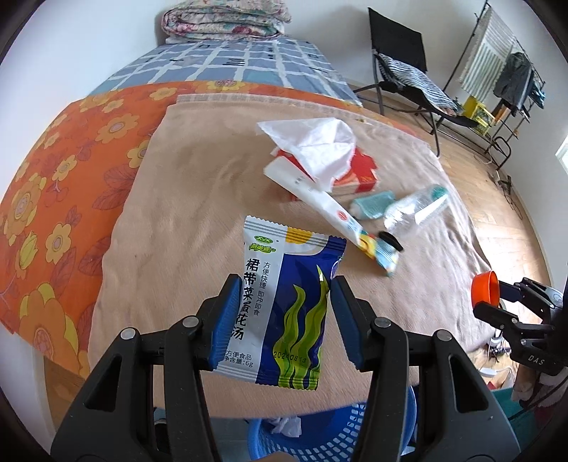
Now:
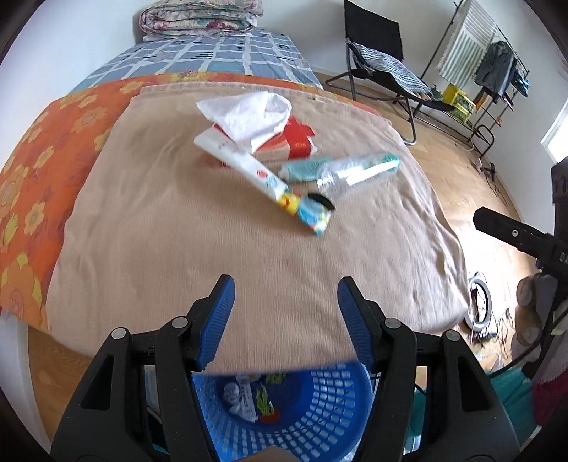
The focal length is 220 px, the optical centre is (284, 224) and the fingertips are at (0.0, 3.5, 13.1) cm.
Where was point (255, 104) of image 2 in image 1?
[326, 133]
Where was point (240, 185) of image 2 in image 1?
[315, 223]
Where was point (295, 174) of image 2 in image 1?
[365, 212]
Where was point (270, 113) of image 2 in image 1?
[339, 144]
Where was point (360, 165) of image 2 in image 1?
[420, 202]
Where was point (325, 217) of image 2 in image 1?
[395, 258]
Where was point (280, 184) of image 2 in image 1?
[358, 225]
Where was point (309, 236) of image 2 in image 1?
[381, 277]
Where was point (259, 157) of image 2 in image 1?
[330, 192]
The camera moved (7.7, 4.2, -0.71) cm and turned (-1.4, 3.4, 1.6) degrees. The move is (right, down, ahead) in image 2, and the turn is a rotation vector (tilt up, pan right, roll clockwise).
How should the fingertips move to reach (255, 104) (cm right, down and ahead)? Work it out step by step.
Match in image 1: (326, 133)
Lens distortion: too large to triangulate
Estimated depth ≈ 27.8 cm
Right of the camera ≈ -4.1 cm
Down from the camera ≈ -17.1 cm
From the fingertips = (right, down, depth) − fingertips = (-4.1, -17.1, 27.8) − (0.0, 3.5, 13.1) = (-4.1, -20.6, 14.7) cm
Would closing now pinch that exact spot? no
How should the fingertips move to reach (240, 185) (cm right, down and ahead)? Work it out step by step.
Match in image 1: (315, 223)
Lens distortion: small
Without the rotation = (315, 223) rotated by (1.4, -3.4, -1.6) degrees = (302, 217)
Disparity in x = 302 − 240 = 62 px
Pixels from centre = 302 − 284 = 18 px
Depth = (focal length × move right − pixels from centre × move ahead) / disparity = (220 × 7.7 − 18 × (-0.71)) / 62 = (1694 − (-12.78)) / 62 = 1706.78 / 62 = 27.5 cm
Right of the camera ≈ -5.6 cm
Down from the camera ≈ -5.0 cm
From the fingertips = (right, down, depth) − fingertips = (-5.6, -5.0, 27.5) − (0.0, 3.5, 13.1) = (-5.6, -8.5, 14.4) cm
Would closing now pinch that exact spot? no
